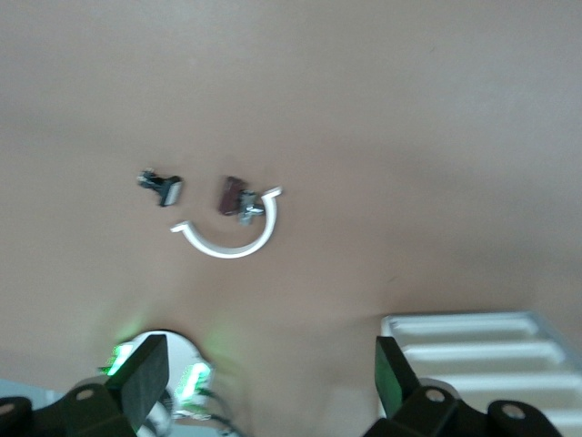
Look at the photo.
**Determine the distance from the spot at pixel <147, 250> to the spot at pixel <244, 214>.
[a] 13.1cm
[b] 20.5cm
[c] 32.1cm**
b

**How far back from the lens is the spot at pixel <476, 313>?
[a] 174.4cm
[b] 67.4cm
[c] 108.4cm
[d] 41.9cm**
b

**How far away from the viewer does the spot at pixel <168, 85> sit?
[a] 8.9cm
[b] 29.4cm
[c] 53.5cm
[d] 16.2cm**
c

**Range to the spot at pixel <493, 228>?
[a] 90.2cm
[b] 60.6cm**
b

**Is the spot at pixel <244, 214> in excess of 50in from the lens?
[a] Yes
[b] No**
b

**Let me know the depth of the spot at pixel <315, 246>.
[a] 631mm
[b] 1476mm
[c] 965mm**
a

